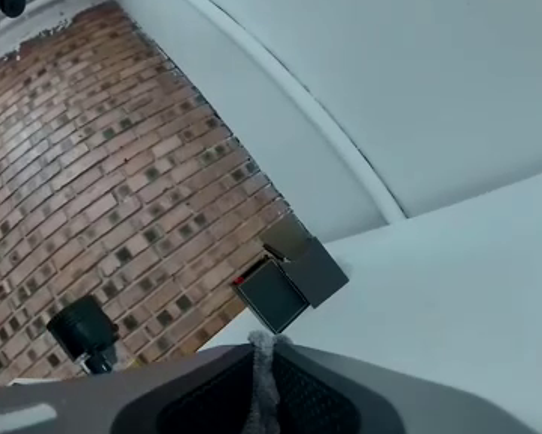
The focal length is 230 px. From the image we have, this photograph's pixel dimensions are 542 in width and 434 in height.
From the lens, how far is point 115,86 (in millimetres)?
729

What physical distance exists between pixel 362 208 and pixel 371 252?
15.9 centimetres

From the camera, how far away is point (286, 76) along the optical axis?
0.465 m

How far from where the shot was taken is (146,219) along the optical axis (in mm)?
674

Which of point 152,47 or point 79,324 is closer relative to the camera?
point 79,324

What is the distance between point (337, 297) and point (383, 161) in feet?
0.934

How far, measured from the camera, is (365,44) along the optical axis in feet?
1.041

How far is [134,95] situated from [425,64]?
3.029 ft

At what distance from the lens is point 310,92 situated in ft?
1.525

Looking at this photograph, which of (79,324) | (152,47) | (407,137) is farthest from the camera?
(152,47)

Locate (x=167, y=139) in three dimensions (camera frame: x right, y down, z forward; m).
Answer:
(-0.367, -0.281, 0.752)

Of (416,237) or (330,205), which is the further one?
(330,205)

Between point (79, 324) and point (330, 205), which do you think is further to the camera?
point (330, 205)

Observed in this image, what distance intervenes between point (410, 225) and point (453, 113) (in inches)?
8.17

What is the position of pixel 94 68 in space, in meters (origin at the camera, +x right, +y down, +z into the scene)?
(-0.732, -0.635, 0.714)

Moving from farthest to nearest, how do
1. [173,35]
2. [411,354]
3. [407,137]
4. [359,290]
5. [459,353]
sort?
[173,35] > [407,137] > [359,290] > [411,354] > [459,353]

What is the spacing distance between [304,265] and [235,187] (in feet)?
1.606

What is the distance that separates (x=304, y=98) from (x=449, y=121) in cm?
28.8

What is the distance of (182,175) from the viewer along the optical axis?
2.435 ft

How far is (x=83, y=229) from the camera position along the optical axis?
598mm

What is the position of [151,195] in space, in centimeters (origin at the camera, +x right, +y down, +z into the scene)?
(-39.4, -7.6, 69.5)

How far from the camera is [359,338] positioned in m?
0.231

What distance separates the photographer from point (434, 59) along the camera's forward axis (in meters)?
0.253
